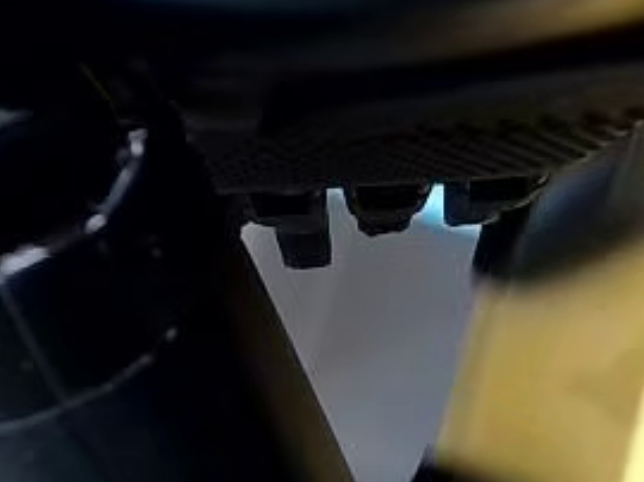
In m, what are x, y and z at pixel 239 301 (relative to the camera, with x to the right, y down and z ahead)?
(-0.008, 0.006, 0.067)

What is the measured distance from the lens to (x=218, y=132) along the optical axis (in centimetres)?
6.9

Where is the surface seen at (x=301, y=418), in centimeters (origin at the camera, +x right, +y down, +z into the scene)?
(-0.2, 1.8, 7.1)

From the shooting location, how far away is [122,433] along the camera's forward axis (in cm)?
6.2

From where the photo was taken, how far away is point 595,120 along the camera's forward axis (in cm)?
7.3

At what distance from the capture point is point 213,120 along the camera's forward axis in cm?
6.7

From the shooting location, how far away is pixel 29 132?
0.196ft

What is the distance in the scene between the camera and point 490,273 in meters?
0.620

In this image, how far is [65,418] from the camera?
6.1 cm

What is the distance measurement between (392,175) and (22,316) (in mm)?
43

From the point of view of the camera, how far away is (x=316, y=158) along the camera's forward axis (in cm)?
7.7

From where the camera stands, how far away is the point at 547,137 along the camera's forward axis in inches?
2.96

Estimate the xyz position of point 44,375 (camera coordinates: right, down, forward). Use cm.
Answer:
(-2.4, 1.1, 5.9)
